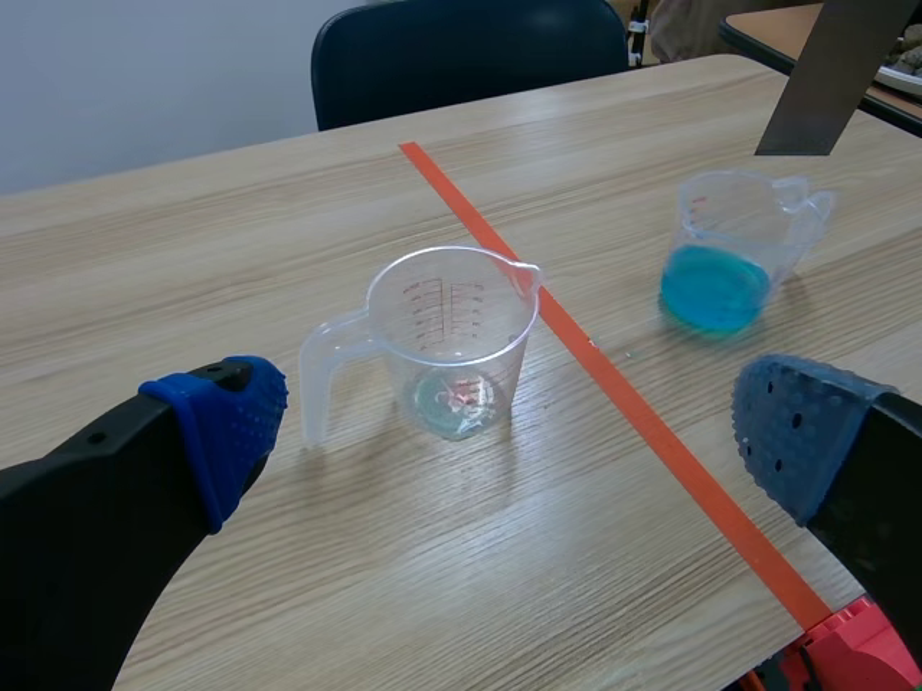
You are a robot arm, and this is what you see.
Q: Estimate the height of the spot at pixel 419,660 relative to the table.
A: It's 0 millimetres up.
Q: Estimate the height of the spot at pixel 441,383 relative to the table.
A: It's 65 millimetres up.
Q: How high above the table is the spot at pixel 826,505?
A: It's 222 millimetres up.
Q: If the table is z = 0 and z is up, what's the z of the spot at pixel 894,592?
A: Its height is 223 millimetres.
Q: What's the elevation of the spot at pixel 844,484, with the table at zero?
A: Its height is 228 millimetres.
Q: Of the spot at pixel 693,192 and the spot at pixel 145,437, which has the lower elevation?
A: It's the spot at pixel 693,192.
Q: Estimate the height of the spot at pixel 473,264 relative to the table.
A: Its height is 85 millimetres.
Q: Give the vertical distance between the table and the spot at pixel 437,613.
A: Its height is 0 millimetres.
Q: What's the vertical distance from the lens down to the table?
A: The camera is at 303 millimetres.
